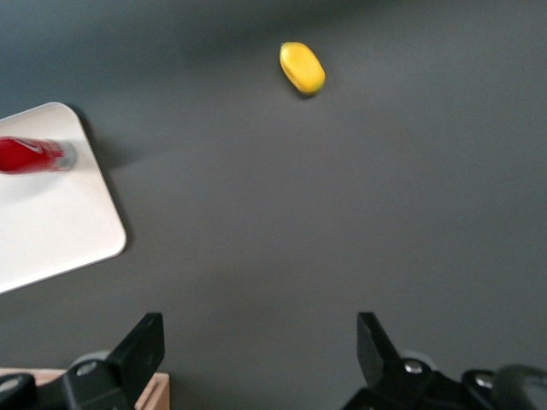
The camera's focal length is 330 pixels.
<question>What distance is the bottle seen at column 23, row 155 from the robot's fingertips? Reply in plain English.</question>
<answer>Straight-line range from the fingertips to the bottle seen at column 23, row 155: 16.9 inches.</answer>
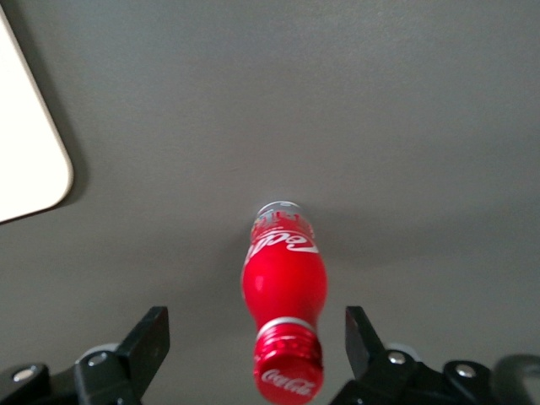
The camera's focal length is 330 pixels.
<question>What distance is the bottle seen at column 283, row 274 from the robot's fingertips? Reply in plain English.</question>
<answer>Straight-line range from the fingertips to the bottle seen at column 283, row 274: 0.9 inches.</answer>
